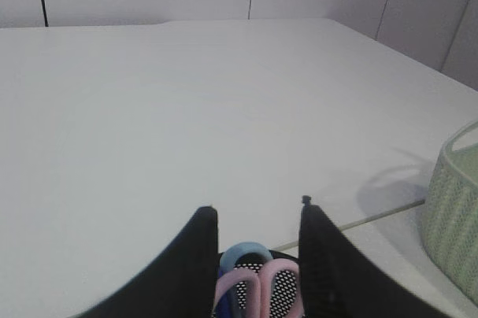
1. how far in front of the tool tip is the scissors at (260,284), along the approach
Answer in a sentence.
The scissors at (260,284) lies ahead of the gripper tips, along the gripper axis, by 2.1 centimeters.
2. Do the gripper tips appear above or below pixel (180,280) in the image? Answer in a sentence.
In the image, the gripper tips are above pixel (180,280).
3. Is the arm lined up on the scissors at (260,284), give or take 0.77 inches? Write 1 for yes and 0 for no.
0
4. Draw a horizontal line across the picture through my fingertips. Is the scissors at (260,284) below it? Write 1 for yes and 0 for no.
1.
